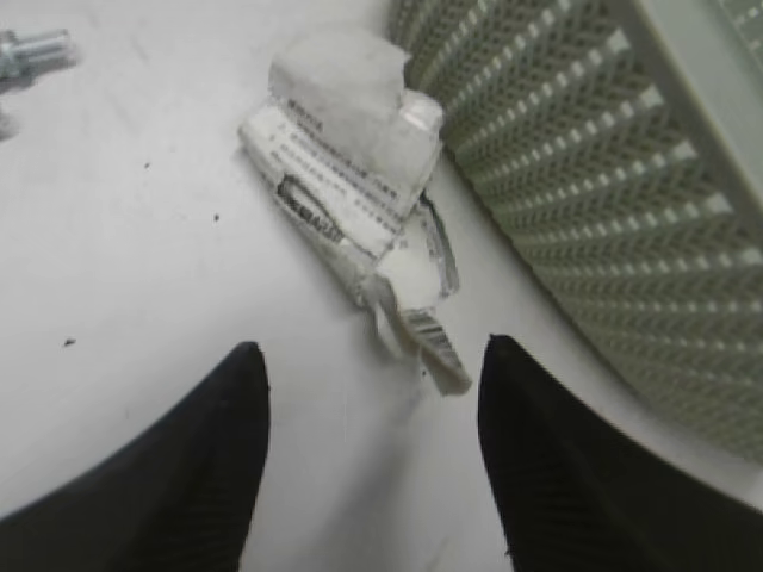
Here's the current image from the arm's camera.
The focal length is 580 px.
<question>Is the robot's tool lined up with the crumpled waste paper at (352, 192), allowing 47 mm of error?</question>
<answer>Yes</answer>
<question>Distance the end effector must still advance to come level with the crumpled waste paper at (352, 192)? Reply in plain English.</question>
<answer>In the pointing direction, the distance still to close between the jaws and the crumpled waste paper at (352, 192) is 43 mm.</answer>
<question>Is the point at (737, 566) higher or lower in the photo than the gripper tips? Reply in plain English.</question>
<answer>In the photo, the point at (737, 566) appears lower than the gripper tips.</answer>
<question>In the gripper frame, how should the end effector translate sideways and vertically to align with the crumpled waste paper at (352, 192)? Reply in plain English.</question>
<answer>The sideways and vertical offset from the gripper's axis to the crumpled waste paper at (352, 192) is 6 mm to the left and 28 mm up.</answer>
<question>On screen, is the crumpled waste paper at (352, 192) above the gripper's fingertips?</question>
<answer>Yes.</answer>
